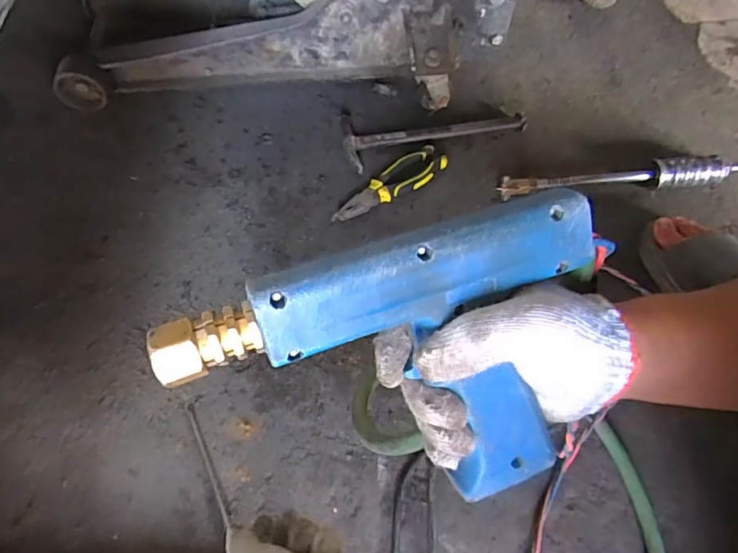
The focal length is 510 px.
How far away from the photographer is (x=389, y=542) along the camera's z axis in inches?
21.30

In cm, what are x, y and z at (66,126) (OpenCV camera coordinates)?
(-52.5, -26.1, 87.2)

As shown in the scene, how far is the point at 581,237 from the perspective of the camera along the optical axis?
9.87 inches

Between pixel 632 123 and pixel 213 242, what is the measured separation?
0.718 m

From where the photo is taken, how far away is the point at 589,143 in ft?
2.709

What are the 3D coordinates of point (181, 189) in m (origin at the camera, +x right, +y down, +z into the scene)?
(-0.294, -0.136, 0.789)

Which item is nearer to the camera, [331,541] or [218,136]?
[331,541]

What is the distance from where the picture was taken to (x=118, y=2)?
968 mm

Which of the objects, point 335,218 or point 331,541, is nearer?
point 331,541

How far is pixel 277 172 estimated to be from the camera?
807mm

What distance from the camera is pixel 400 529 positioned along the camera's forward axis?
1.779 ft

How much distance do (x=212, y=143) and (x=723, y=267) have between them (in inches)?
29.77

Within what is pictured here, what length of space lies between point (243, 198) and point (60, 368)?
0.336 meters

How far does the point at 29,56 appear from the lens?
1.223 metres

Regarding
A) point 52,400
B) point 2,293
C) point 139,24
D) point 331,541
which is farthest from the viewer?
point 139,24

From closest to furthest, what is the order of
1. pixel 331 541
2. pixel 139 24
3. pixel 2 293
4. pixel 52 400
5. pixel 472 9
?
pixel 331 541
pixel 52 400
pixel 2 293
pixel 472 9
pixel 139 24

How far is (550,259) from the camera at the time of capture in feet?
0.823

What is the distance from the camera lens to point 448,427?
0.256 metres

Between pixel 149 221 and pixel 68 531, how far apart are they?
41.6 cm

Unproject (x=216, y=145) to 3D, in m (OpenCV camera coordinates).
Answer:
(-0.253, -0.217, 0.835)

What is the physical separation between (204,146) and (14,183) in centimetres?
29.3

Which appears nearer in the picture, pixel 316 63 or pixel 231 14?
pixel 316 63

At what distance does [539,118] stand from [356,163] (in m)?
0.321
